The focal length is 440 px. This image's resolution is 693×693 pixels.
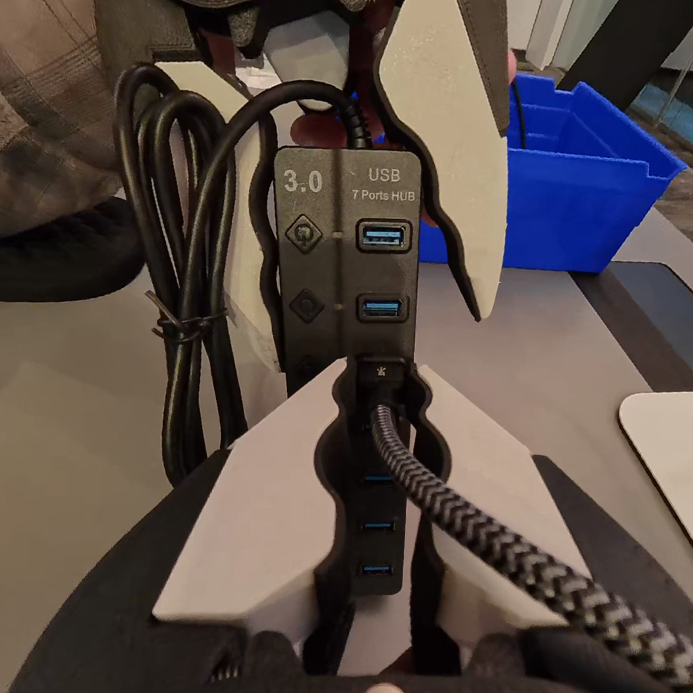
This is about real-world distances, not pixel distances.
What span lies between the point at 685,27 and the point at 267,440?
44.34 inches

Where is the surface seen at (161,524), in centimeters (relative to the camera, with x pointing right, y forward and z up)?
(-3.2, 7.6, -3.2)

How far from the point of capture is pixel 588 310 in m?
0.37

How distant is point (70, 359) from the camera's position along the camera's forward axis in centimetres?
29.0

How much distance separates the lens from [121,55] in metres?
0.14

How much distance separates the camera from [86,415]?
0.26 meters

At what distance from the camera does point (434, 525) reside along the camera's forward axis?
0.08 metres

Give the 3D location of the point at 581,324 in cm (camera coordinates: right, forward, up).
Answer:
(19.7, 35.7, 1.3)

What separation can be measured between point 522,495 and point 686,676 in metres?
0.04

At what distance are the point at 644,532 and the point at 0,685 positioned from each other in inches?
11.95

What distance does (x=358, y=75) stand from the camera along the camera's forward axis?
17.0cm

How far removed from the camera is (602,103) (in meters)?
0.45

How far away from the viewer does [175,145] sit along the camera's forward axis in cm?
14.0

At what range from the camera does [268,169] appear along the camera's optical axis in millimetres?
143

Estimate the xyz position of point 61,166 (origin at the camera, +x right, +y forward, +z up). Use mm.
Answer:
(-149, 268, 90)

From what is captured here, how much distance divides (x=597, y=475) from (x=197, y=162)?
0.26m
